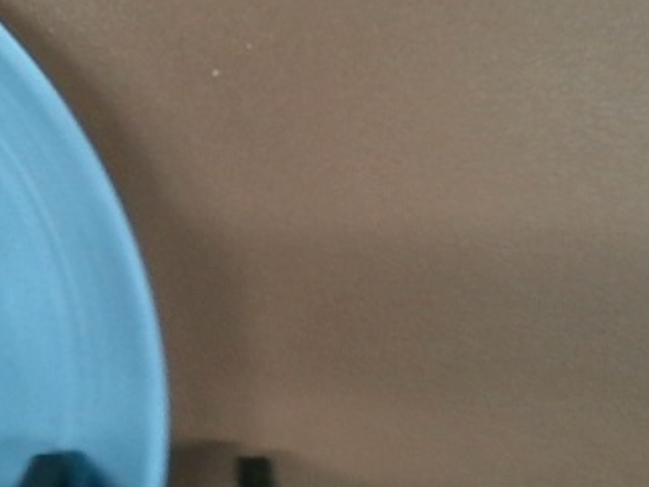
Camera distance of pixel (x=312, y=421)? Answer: 164mm
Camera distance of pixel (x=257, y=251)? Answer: 158mm
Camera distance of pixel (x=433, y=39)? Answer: 156mm
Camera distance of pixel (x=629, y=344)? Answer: 171mm
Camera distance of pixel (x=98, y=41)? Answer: 147mm
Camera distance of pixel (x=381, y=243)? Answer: 161mm
